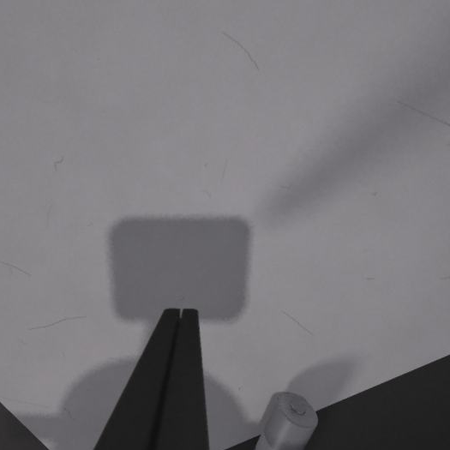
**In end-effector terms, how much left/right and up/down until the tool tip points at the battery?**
Right: 4.0 centimeters and down: 6.4 centimeters

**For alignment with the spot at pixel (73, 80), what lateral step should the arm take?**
Left: 3.8 centimeters

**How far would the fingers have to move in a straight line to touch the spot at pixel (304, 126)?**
7.8 centimeters

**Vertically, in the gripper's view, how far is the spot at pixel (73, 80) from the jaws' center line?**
Up: 7.5 centimeters

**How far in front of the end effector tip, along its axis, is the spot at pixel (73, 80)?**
2.9 centimeters

